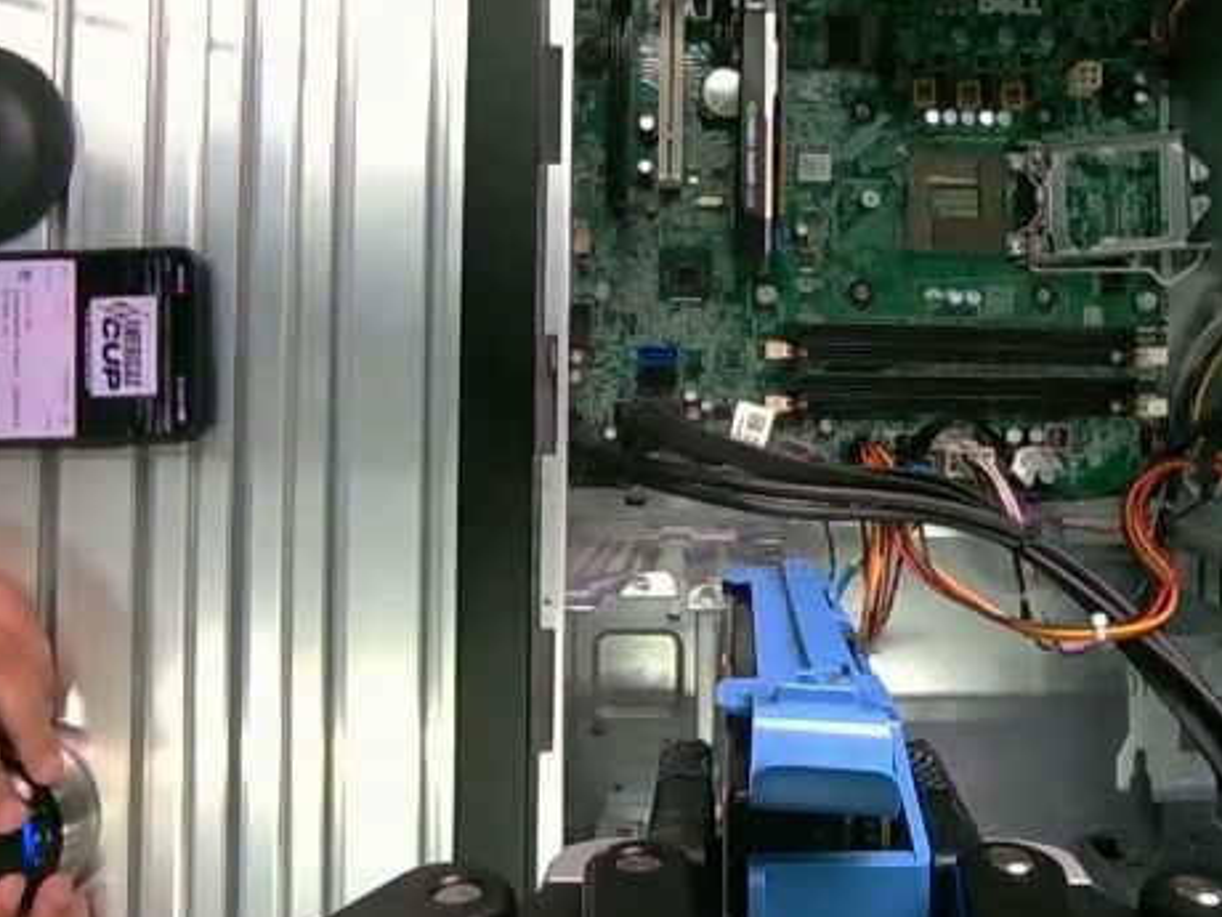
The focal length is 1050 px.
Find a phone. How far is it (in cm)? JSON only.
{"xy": [73, 344], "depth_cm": 42.1}
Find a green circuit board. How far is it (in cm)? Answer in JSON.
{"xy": [936, 65], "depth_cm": 43.3}
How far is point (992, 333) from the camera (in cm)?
42.6
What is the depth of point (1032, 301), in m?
0.430
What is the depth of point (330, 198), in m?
0.439
